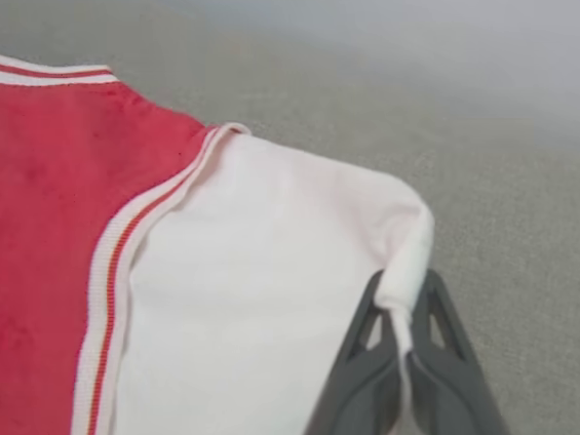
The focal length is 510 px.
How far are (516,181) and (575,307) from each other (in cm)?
9.2

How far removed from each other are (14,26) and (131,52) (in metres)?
0.08

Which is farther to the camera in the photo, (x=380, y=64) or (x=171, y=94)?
(x=380, y=64)

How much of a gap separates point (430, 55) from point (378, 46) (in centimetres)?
5.3

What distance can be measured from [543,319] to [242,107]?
21.9 centimetres

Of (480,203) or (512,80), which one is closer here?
(480,203)

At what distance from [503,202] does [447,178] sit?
38 mm

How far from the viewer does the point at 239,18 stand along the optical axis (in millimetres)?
544

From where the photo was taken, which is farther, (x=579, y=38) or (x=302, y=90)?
(x=579, y=38)

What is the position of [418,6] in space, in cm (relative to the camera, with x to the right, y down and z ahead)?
(11.2, -18.5, 43.8)

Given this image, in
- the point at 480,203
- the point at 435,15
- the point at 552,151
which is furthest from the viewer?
the point at 435,15

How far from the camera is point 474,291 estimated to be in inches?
9.96

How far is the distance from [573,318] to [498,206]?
0.262 ft

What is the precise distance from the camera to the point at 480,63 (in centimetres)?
44.6

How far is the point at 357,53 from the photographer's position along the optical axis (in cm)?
50.6

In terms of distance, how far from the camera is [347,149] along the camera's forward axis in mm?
310

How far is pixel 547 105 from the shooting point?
0.44m

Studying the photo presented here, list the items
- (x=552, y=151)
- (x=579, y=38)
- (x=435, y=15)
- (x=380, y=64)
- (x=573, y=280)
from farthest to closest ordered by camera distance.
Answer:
(x=380, y=64)
(x=435, y=15)
(x=579, y=38)
(x=552, y=151)
(x=573, y=280)

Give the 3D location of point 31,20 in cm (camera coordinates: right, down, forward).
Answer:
(-16.5, -12.8, 37.3)

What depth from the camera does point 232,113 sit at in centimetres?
32.5

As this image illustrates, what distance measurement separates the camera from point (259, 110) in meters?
0.33

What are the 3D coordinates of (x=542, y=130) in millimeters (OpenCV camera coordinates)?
(247, -88, 464)

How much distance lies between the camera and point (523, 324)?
9.58 inches
